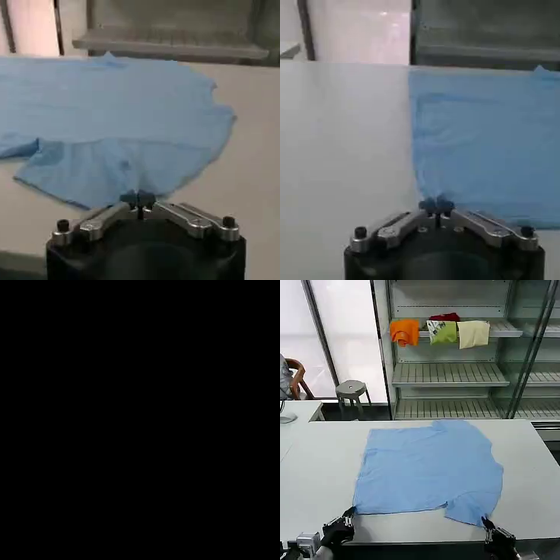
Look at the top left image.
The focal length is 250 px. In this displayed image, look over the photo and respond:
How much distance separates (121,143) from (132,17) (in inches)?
52.58

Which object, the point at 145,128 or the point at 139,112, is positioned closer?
the point at 145,128

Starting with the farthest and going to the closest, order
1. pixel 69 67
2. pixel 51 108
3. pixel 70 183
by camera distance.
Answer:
pixel 69 67, pixel 51 108, pixel 70 183

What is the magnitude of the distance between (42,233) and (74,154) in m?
0.112

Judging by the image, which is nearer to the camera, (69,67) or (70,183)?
(70,183)

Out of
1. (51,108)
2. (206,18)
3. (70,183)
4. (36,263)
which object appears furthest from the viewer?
(206,18)

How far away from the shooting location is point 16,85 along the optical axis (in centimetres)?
48.7

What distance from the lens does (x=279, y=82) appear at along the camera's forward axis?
0.556 meters

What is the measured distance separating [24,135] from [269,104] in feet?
1.321

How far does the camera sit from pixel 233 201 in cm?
24.3

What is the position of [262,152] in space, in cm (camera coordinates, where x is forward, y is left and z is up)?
(31.8, -15.2, -1.6)

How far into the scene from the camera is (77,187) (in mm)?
250

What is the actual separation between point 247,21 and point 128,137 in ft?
4.506

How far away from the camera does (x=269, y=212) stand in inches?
9.16

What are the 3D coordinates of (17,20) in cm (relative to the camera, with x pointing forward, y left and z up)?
(176.1, 87.2, 84.9)

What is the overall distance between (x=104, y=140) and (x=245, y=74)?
42.2cm

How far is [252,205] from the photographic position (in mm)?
240

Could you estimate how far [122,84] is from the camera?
51.0 cm

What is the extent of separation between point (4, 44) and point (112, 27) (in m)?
0.940

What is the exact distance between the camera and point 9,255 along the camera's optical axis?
19.0 cm

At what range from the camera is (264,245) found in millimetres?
202

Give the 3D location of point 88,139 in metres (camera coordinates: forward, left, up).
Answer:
(0.327, 0.067, 0.000)

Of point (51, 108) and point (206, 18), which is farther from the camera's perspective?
point (206, 18)
